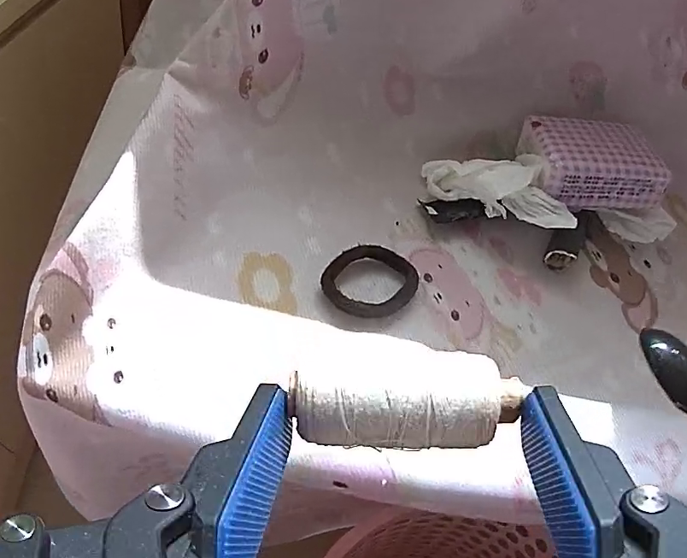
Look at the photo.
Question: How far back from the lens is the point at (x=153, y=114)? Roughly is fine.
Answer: 21 cm

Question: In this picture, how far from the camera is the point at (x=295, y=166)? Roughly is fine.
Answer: 25 cm

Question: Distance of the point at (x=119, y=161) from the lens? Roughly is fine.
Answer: 20 cm

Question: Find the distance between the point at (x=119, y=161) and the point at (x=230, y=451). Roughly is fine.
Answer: 15 cm

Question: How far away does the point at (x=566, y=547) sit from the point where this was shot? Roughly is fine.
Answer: 8 cm

